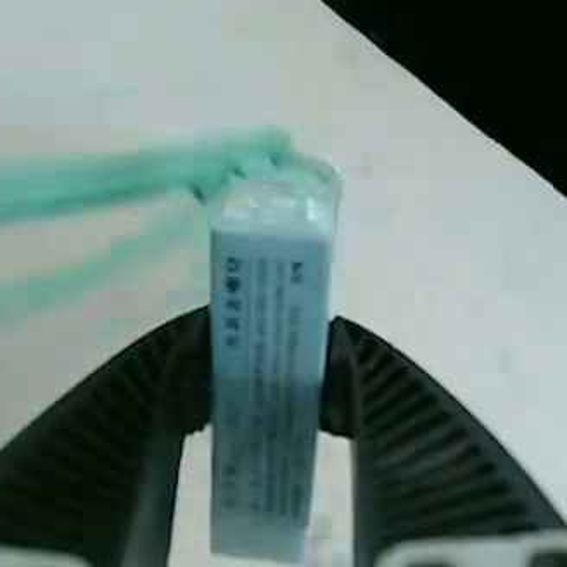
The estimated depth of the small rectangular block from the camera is 12 cm.
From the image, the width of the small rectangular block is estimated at 2 cm.
